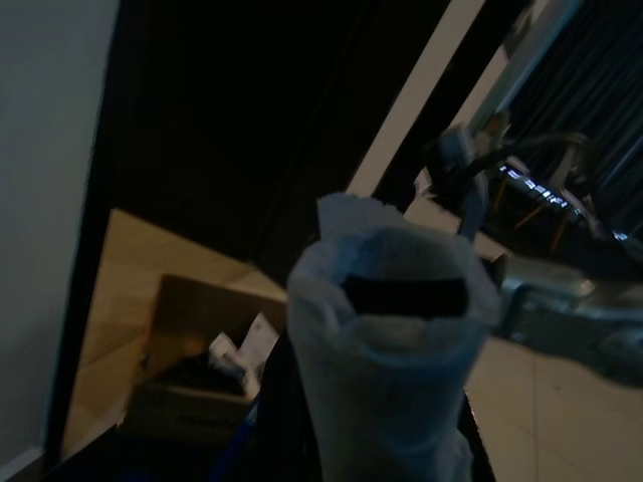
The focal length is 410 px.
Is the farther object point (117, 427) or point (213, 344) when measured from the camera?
point (213, 344)

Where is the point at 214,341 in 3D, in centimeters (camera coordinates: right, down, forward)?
(-23.1, 21.6, 85.6)

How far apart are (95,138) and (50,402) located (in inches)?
14.81

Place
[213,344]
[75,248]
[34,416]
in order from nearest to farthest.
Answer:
[75,248] < [34,416] < [213,344]

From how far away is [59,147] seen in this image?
0.35 metres

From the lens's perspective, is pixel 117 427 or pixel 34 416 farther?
pixel 117 427

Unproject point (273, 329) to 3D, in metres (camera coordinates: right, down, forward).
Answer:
(-0.117, 0.208, 0.936)

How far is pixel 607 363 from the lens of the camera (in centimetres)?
28.8

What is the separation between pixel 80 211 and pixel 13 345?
0.17 m

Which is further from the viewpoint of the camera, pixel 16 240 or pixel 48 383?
pixel 48 383

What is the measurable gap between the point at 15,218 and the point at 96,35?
6.75 inches

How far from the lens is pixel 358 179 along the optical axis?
107.9cm

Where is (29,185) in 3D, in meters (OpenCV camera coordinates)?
(-0.253, -0.046, 0.348)

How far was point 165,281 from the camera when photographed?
835mm

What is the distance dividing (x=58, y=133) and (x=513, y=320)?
0.39m

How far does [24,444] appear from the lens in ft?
1.79

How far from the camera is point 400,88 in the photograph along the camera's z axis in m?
0.95

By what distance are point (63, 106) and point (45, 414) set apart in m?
0.43

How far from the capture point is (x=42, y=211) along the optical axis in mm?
371

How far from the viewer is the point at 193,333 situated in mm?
906

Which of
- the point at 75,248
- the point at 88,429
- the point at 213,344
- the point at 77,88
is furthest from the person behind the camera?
the point at 213,344

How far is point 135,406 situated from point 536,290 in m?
0.62

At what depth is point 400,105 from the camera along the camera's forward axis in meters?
1.00
